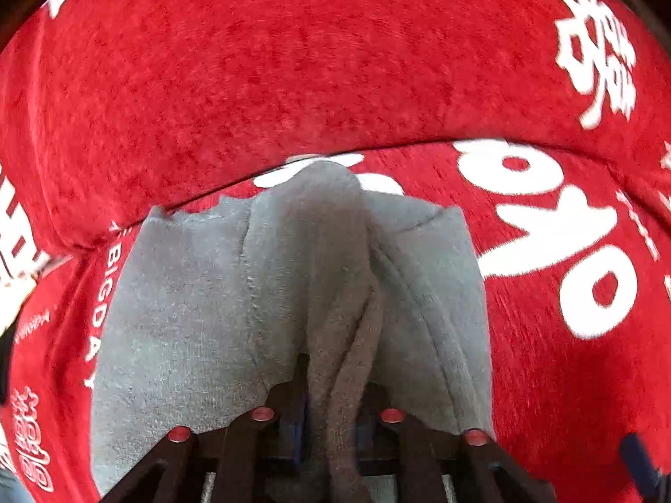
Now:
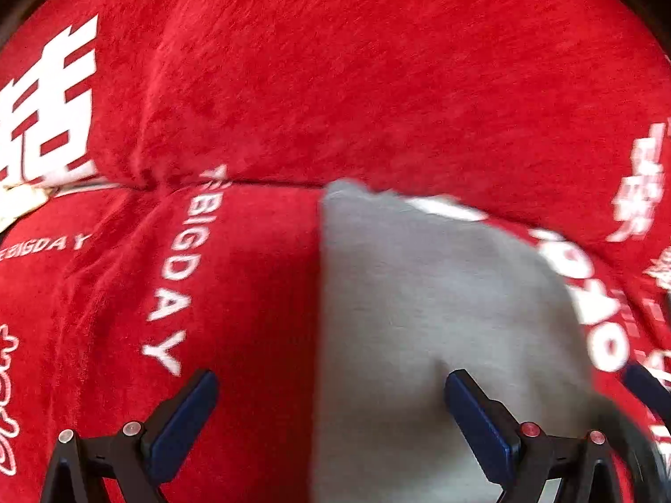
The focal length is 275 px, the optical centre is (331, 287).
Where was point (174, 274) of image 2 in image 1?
[97, 322]
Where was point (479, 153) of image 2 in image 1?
[273, 98]
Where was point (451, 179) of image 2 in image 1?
[268, 142]
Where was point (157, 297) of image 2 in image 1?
[89, 342]
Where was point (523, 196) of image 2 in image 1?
[381, 112]
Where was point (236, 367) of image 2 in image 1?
hidden
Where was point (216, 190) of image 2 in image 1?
[119, 240]
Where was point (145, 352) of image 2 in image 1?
[84, 385]
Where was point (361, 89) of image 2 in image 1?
[132, 123]
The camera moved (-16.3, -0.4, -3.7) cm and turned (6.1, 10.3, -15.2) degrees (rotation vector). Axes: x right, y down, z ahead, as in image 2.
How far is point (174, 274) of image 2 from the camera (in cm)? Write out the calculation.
Match in image 1: (97, 322)
Lens distortion: too large to triangulate
Estimated depth ≈ 19.9 cm
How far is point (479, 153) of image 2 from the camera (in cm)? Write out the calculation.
Match in image 1: (273, 98)
Lens distortion: too large to triangulate
Estimated depth ≈ 19.3 cm
